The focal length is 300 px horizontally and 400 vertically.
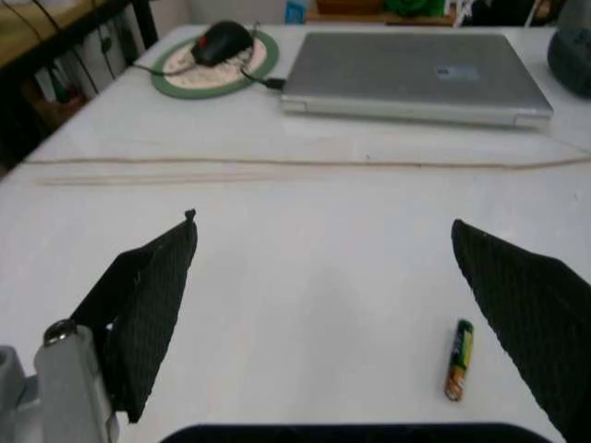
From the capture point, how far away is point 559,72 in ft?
1.221

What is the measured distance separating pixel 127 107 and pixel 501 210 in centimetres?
45.9

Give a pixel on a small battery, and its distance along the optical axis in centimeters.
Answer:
(458, 359), 18.2 centimeters

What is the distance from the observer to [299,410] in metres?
0.179

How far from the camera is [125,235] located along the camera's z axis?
0.894 ft

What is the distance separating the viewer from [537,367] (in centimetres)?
8.0

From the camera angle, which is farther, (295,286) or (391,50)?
(391,50)

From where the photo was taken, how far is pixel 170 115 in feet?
1.296

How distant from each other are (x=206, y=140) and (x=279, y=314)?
0.672 ft

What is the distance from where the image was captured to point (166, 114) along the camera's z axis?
0.396 m

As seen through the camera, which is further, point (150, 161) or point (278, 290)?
point (150, 161)

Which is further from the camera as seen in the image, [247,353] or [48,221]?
[48,221]

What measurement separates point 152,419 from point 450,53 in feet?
1.495

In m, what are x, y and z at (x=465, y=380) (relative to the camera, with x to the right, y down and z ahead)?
(0.105, 0.072, 0.181)

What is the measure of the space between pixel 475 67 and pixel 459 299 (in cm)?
27.0

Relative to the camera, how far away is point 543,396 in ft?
0.259

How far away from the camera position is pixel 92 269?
0.252 metres

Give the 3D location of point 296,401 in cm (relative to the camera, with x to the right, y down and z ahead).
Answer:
(0.2, 8.2, 18.2)
